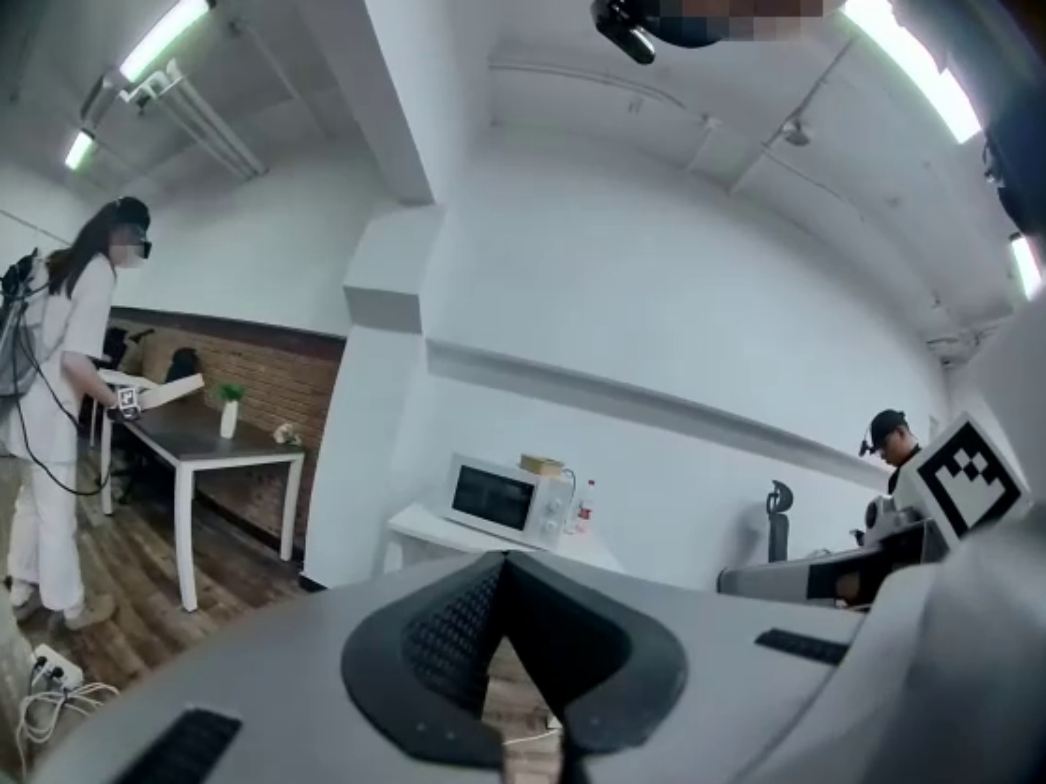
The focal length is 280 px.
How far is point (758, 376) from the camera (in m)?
1.228
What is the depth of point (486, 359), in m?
1.462
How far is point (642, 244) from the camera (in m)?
1.306
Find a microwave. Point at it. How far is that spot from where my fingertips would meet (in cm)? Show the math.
Where the fingertips would meet: at (521, 546), depth ≈ 11.0 cm
Microwave: at (518, 505), depth ≈ 92.0 cm
Ahead = object depth − fingertip depth = 92.0 − 11.0 = 81.0 cm
Right of the fingertips ≈ 4.7 cm
Down from the fingertips ≈ 24.6 cm
Total distance = √(ahead² + right² + down²) = √(81.0² + 4.7² + 24.6²) = 84.8 cm
